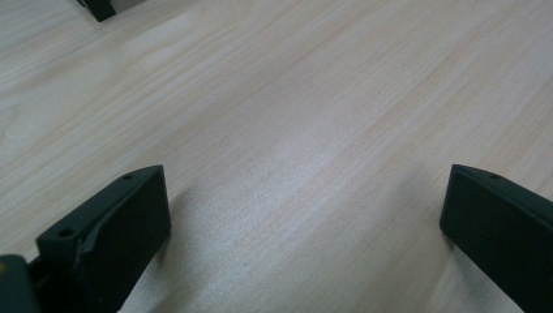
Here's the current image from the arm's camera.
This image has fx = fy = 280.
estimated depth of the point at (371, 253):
97 millimetres
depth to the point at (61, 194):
107 millimetres
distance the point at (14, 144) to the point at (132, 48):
65 millimetres
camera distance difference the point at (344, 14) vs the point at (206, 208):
47 millimetres
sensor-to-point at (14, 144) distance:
116 millimetres
